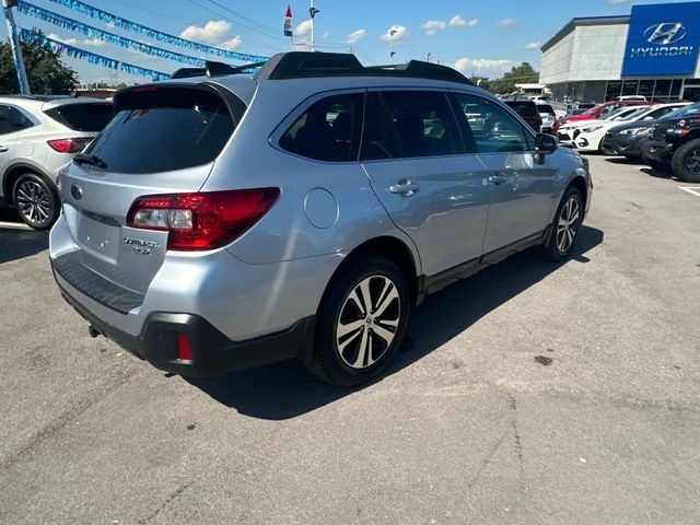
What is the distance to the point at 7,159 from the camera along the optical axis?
20.6 ft

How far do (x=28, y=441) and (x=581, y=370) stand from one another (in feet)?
10.8

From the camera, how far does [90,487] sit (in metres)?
2.25

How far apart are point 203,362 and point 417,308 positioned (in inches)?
90.3

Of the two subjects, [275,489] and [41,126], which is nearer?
[275,489]

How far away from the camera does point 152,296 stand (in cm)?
222

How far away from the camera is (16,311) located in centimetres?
414

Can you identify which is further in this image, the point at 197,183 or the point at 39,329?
the point at 39,329

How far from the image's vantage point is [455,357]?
338 cm

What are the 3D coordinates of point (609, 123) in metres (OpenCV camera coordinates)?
(8.43, -4.52, 15.80)

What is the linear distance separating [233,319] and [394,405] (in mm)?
1148

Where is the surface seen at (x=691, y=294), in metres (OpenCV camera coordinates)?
(3.11, 0.29, 4.43)

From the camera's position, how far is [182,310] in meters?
2.16

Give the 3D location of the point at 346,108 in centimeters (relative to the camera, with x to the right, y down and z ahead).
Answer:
(-2, -89, 284)

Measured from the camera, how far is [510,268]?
17.2 ft

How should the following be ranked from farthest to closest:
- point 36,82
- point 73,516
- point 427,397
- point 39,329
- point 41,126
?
point 36,82
point 41,126
point 39,329
point 427,397
point 73,516

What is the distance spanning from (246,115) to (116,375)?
6.42 ft

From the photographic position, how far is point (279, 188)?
233 centimetres

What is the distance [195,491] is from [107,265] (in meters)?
1.22

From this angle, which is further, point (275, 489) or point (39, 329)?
point (39, 329)

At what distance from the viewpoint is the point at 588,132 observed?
52.5ft

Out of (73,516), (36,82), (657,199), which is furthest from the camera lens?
(36,82)

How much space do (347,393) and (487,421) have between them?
833 mm
